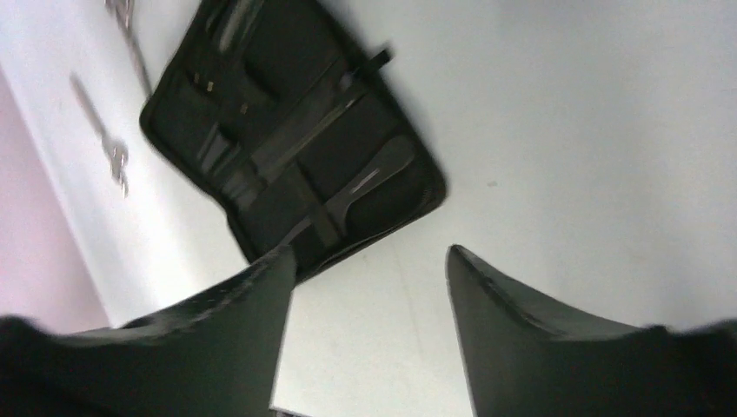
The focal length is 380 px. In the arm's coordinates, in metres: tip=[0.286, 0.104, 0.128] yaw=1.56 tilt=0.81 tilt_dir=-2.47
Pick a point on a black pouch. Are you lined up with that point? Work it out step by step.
Black pouch: at (275, 119)
Where the gripper would land if lowered vertically: (468, 195)
Error right in the image ~ -0.154 m
Error up in the image ~ 0.044 m
Image right, in the arm's axes = (cos(yaw), sin(yaw)) = (cos(1.56), sin(1.56)) = (0.011, 1.000)
Image up, in the arm's axes = (-sin(yaw), cos(yaw)) = (-1.000, 0.011)
Move = error right * image right + error up * image up = -0.154 * (0.011, 1.000) + 0.044 * (-1.000, 0.011) = (-0.046, -0.154) m
Target = tip + move = (0.286, 0.104) + (-0.046, -0.154) = (0.240, -0.050) m
Distance to move = sqrt((-0.046)**2 + (-0.154)**2) = 0.161 m
Lined up (within 0.02 m)? 0.161 >= 0.02, so no
